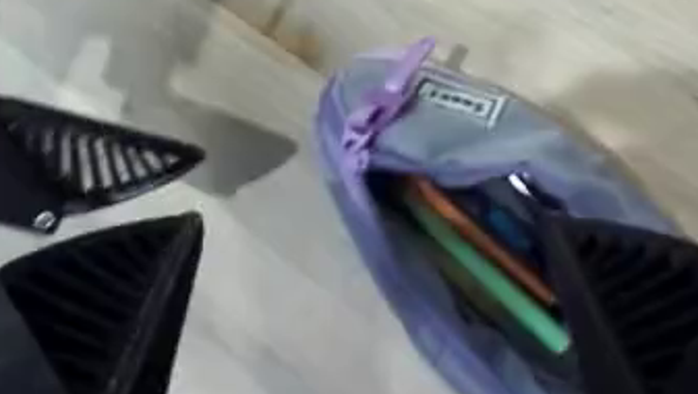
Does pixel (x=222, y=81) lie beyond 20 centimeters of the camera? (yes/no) yes
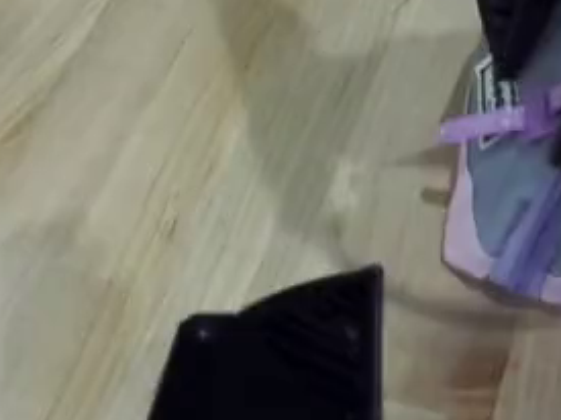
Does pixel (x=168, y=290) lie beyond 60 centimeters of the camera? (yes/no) no
